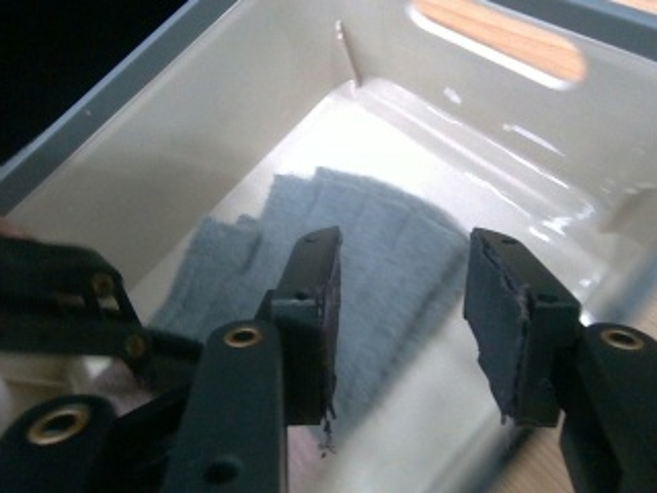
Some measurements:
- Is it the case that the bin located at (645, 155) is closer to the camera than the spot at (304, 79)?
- Yes
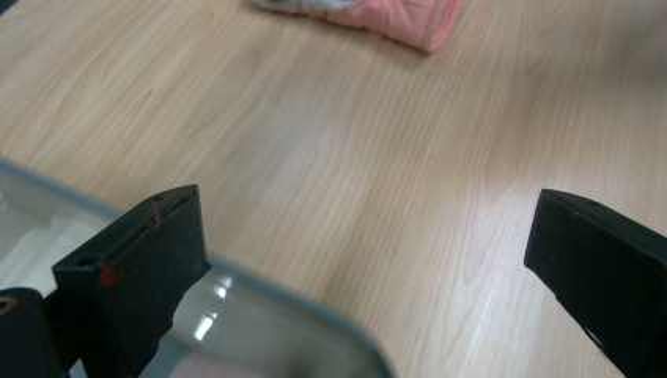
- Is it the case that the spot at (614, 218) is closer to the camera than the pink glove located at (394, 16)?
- Yes
